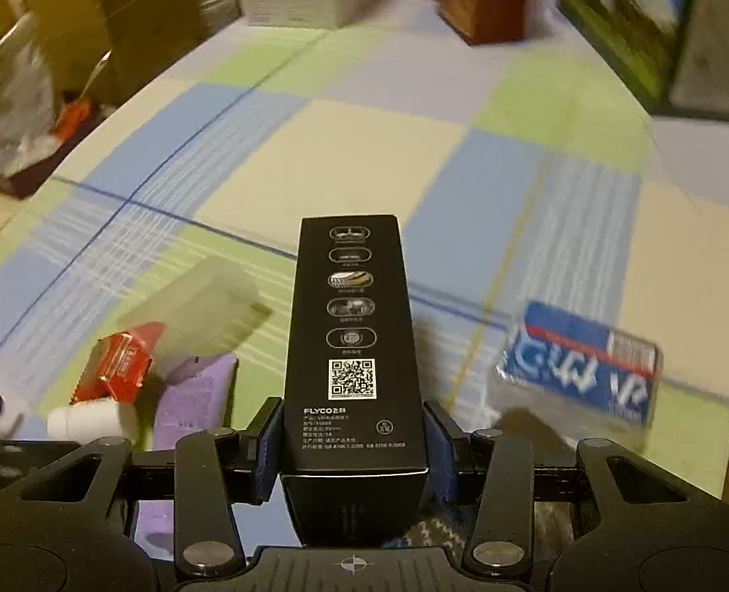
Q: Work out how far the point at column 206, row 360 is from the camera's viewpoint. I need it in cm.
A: 26.0
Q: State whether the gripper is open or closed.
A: Partly open, around a box
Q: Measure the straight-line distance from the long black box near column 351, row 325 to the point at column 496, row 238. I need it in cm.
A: 17.7
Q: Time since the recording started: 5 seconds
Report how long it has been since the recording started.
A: It has been 5 seconds since the recording started.
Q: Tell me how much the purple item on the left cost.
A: I can't tell what the purple item cost from a photo.
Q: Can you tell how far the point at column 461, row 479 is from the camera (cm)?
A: 9.1
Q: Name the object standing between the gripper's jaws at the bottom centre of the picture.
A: A black product box
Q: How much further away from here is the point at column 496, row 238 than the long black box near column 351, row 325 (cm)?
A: 14.8
